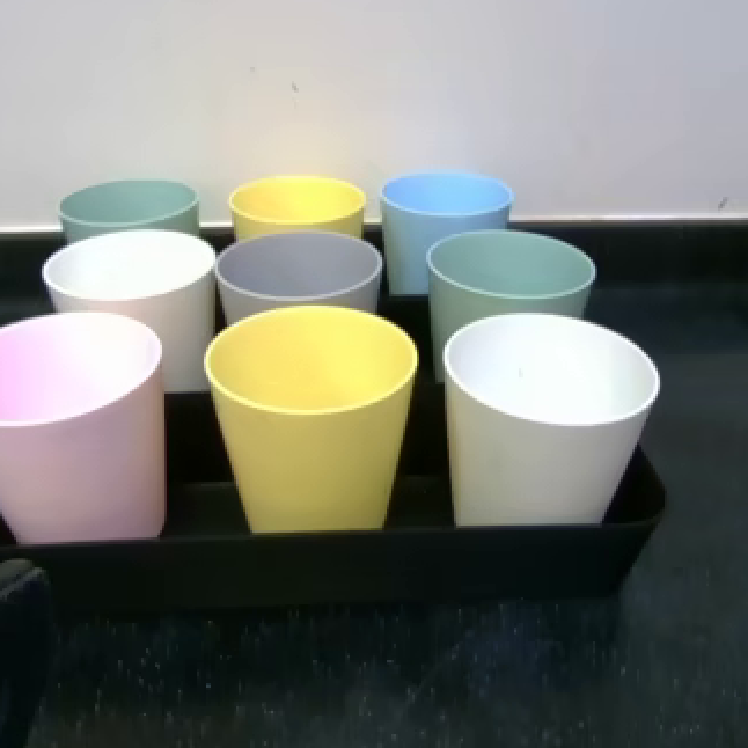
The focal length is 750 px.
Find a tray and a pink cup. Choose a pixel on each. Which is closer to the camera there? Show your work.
Tray: at (318, 563), depth ≈ 26.6 cm
Pink cup: at (56, 427), depth ≈ 23.6 cm
Depths: 23.6 < 26.6
Answer: pink cup
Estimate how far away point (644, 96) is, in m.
0.448
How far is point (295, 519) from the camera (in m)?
0.274
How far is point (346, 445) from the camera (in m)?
0.252
